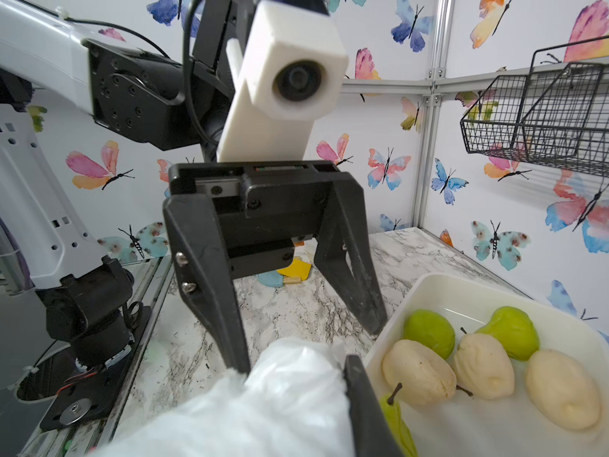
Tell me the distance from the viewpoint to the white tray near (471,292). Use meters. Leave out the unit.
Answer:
0.426
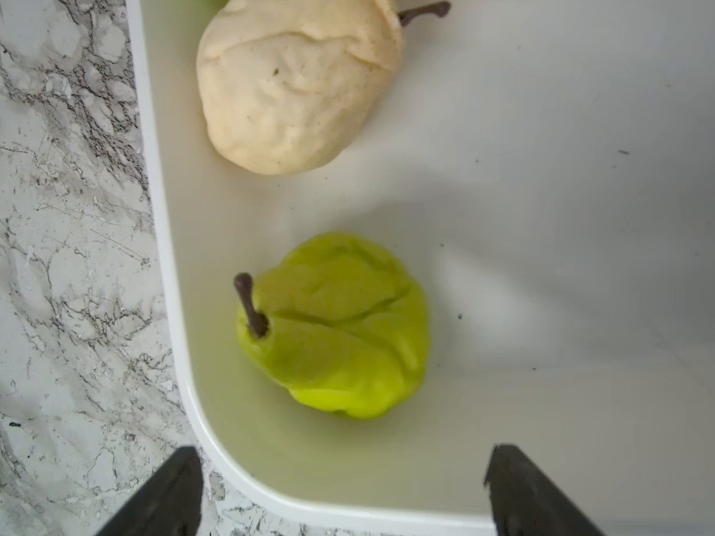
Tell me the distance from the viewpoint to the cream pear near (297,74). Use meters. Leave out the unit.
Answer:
0.130
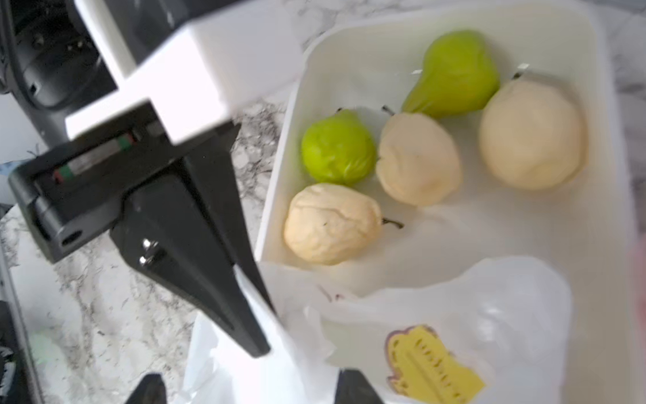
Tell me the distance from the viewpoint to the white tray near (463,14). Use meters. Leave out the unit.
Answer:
0.385
